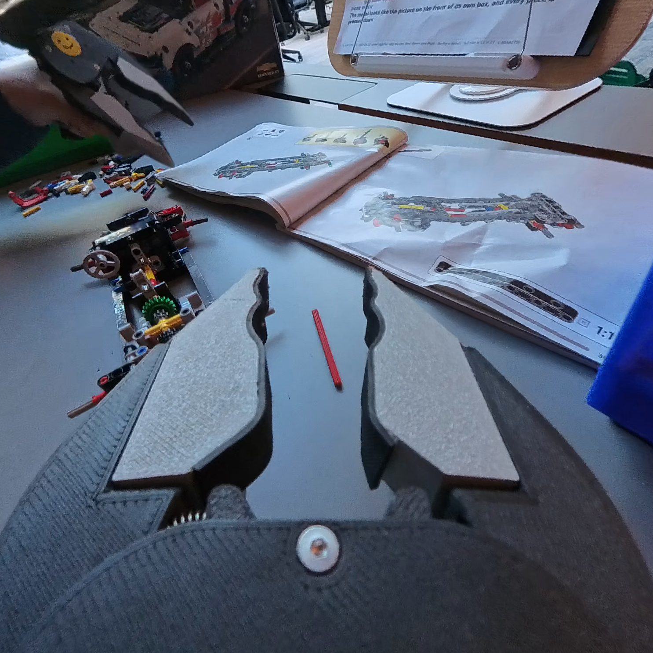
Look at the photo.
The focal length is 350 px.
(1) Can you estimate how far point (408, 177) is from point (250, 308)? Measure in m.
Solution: 0.292
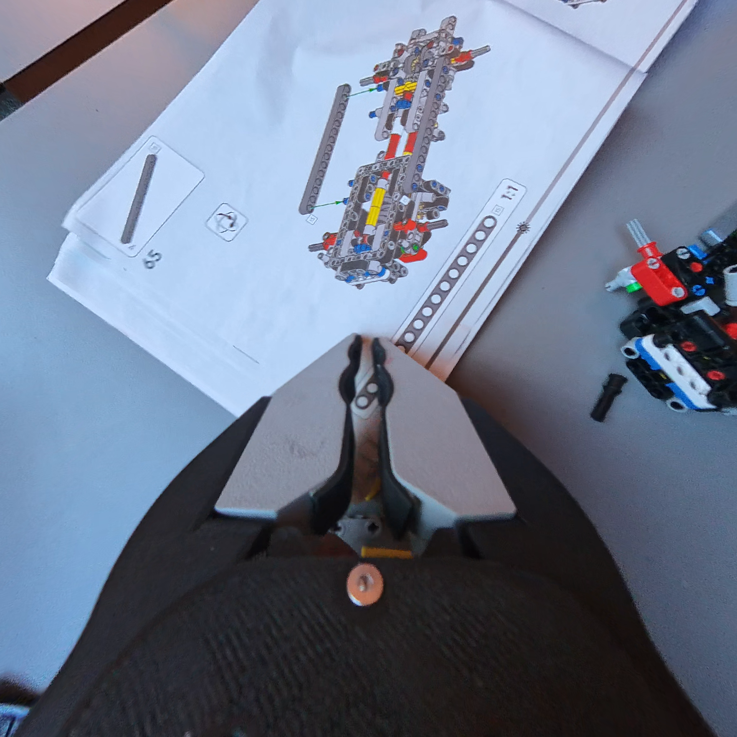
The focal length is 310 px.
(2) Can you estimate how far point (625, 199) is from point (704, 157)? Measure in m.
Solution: 0.058
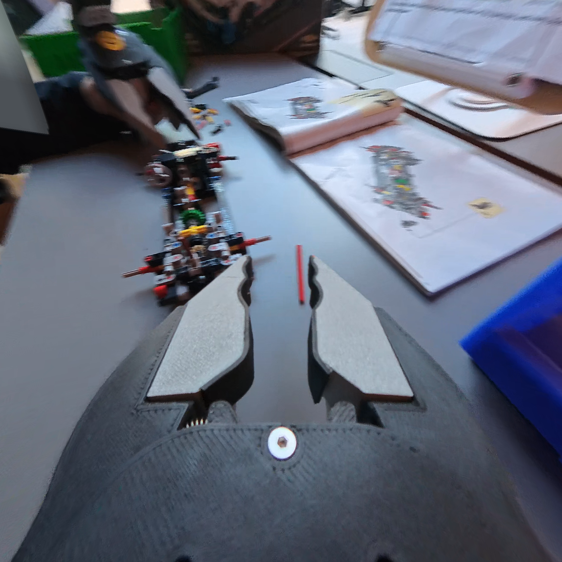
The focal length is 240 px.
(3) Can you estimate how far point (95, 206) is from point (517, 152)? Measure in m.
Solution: 0.541
